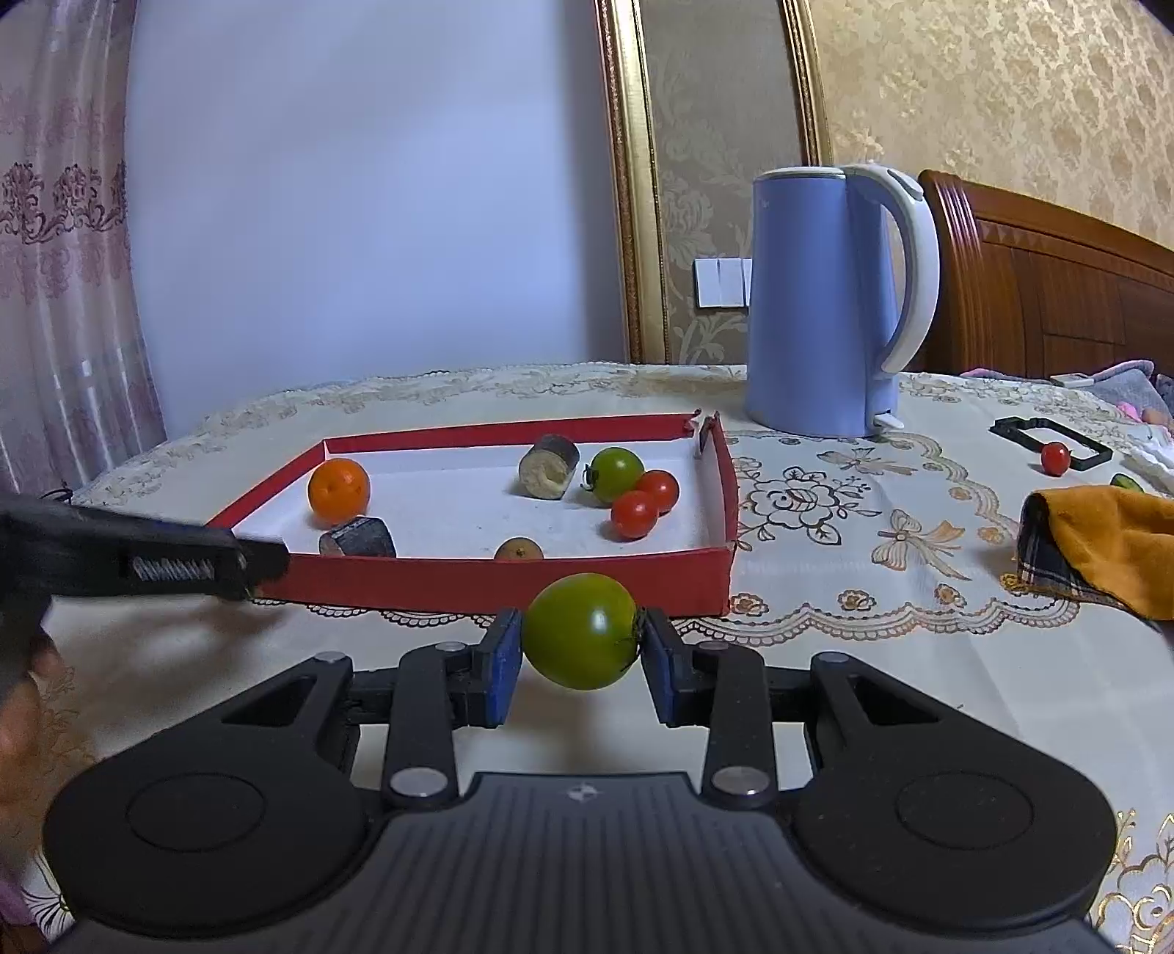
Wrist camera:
Claim one says the red tomato near x=633, y=511 is the smaller object; claim two says the blue kettle is the smaller object. Which is wrong, claim two or claim one? claim two
Towing the green tomato near x=577, y=627 and the red tomato near x=633, y=511 away from the lens together, is the green tomato near x=577, y=627 the trailing one? yes
Which is less likely to get stuck when fed through a small hole, the blue kettle or the red tomato near x=633, y=511? the red tomato
Using a heat-style depth colormap where near is light and far is dark, would the green tomato near x=577, y=627 or the red tomato near x=633, y=511 be the darker patch? Answer the green tomato near x=577, y=627 or the red tomato near x=633, y=511. the red tomato
Which way could the blue kettle slide in the image and risk hitting the orange near x=340, y=485, left or right? left
After mirroring the image left-to-right, would the blue kettle sit to the left or right of the red tomato near x=633, y=511? left
